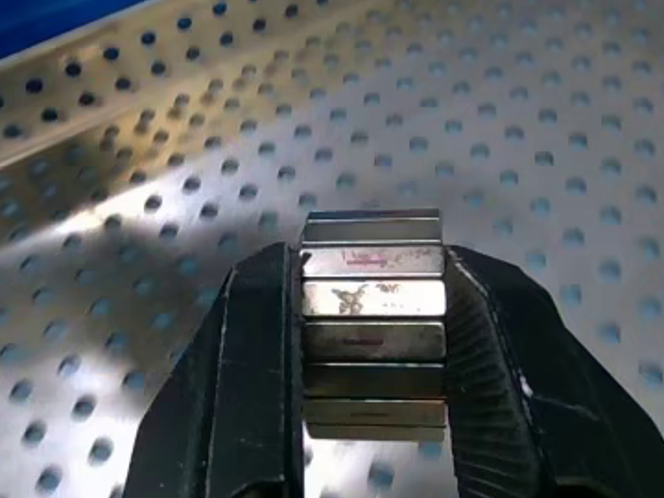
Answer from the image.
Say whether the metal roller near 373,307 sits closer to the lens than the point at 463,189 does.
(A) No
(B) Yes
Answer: (B)
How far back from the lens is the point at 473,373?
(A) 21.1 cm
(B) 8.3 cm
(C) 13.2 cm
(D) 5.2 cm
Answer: (B)
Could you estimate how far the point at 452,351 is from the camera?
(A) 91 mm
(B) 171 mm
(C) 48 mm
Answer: (A)
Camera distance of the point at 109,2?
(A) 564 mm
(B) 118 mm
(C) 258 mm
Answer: (C)
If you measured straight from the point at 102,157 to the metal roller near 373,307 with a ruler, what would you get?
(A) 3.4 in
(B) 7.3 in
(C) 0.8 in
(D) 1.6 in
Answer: (B)
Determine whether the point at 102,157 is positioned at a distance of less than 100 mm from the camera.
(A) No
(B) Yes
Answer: (A)
